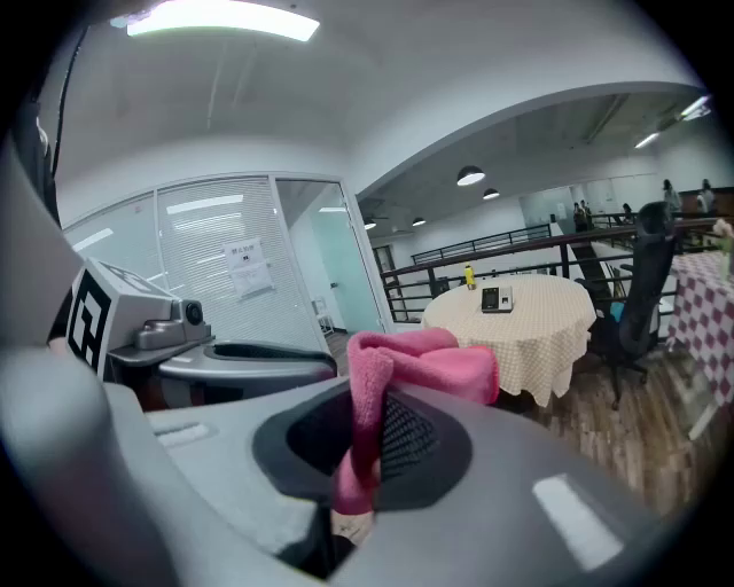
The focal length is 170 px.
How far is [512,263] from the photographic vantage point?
5.436m

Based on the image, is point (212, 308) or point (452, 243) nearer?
point (212, 308)

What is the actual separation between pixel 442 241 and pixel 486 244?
1.872 m

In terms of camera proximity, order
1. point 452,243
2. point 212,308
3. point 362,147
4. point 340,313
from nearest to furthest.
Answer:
1. point 212,308
2. point 362,147
3. point 340,313
4. point 452,243

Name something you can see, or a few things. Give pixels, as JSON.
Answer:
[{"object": "round table", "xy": [539, 343]}]

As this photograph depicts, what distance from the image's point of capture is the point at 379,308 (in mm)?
2422

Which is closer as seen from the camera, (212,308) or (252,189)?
(212,308)

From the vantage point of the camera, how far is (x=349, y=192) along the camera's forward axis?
2195 millimetres

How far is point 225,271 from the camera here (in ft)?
4.018

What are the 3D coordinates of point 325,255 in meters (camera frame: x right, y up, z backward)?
(-0.727, 0.676, -2.908)

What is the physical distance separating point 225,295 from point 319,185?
184.5 cm

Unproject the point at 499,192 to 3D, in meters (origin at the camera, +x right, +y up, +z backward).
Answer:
(4.770, 3.696, -4.833)

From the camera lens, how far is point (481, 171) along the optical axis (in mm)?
2334

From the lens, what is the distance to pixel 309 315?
173.9 centimetres

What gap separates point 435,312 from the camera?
1.092m

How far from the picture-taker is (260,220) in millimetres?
1446

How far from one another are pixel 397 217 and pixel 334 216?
3661 mm

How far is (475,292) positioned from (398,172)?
1747mm
